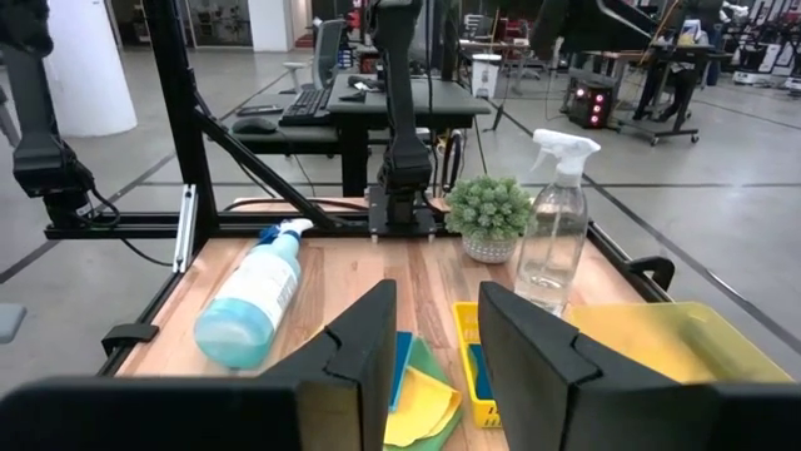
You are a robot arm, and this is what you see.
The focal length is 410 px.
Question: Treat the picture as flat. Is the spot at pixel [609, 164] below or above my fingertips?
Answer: above

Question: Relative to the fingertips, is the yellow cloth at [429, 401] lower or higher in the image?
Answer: lower

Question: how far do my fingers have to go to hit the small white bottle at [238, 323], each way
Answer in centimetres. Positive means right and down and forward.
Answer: -19.4, 20.7, 29.6

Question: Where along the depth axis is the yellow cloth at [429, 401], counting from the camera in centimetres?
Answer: 43.9

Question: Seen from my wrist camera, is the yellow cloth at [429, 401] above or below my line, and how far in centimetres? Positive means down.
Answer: 27.4

